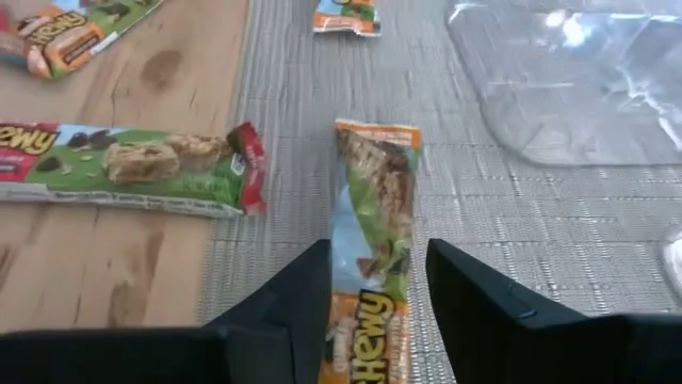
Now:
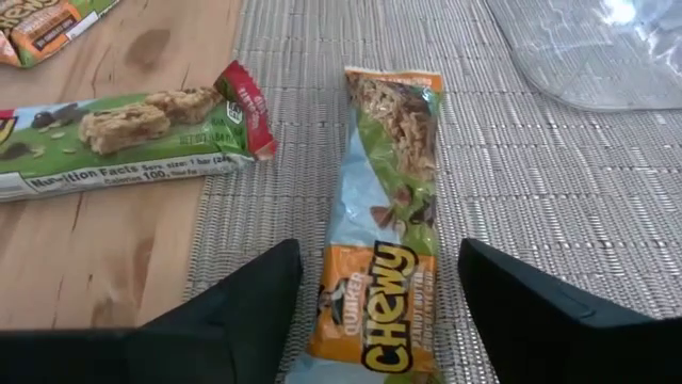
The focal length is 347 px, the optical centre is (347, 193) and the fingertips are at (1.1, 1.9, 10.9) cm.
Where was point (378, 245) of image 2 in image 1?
[362, 293]
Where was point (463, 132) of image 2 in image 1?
[437, 183]
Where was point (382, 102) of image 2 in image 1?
[368, 161]
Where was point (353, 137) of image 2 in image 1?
[342, 191]
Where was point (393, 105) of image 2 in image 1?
[378, 164]
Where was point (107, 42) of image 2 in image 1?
[125, 58]
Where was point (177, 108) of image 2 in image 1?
[189, 153]
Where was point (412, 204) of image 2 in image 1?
[392, 256]
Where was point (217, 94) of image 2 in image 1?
[227, 146]
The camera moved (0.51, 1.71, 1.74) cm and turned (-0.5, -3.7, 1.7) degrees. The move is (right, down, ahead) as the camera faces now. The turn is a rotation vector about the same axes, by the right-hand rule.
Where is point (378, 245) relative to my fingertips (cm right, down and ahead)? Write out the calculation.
In image 1: (362, 293)
Lens distortion: small
Corrected for the turn = (362, 293) rotated by (0.5, 3.7, -1.7) degrees = (387, 289)
Parallax in y = 289 − 245 = 44 px
Pixels from centre = 289 − 193 = 96 px
Depth = (focal length × move down − pixels from centre × move ahead) / parallax = (347 × 1.71 − 96 × 1.74) / 44 = (593.37 − 167.04) / 44 = 426.33 / 44 = 9.7 cm
Right of the camera = (x − centre x) × depth / focal length = (378 − 347) × 9.7 / 347 = 0.9 cm
Down from the camera = (y − centre y) × depth / focal length = (245 − 193) × 9.7 / 347 = 1.5 cm
Offset = (right, down, depth) − fingertips = (0.9, 1.5, 9.7) − (1.1, 1.9, 10.9) = (-0.2, -0.4, -1.2) cm
Between the fingers? yes
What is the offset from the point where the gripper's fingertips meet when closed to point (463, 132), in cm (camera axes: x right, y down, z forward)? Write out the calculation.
In image 1: (437, 183)
Lens distortion: small
Corrected for the turn = (437, 183) rotated by (0.5, 3.7, -1.7) degrees = (461, 177)
Parallax in y = 177 − 132 = 45 px
Pixels from centre = 177 − 193 = -16 px
Depth = (focal length × move down − pixels from centre × move ahead) / parallax = (347 × 1.71 − (-16) × 1.74) / 45 = (593.37 − (-27.84)) / 45 = 621.21 / 45 = 13.8 cm
Right of the camera = (x − centre x) × depth / focal length = (463 − 347) × 13.8 / 347 = 4.6 cm
Down from the camera = (y − centre y) × depth / focal length = (132 − 193) × 13.8 / 347 = -2.4 cm
Offset = (right, down, depth) − fingertips = (4.6, -2.4, 13.8) − (1.1, 1.9, 10.9) = (3.5, -4.3, 2.9) cm
Between the fingers? no
